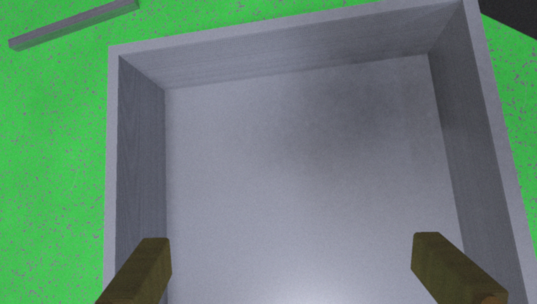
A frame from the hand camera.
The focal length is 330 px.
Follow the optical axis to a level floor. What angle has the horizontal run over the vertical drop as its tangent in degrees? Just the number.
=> 14
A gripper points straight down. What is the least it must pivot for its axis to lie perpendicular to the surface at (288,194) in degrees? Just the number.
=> 0
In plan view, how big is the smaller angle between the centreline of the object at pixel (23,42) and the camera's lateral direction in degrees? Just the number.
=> 15
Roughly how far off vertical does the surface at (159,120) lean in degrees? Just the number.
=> 0
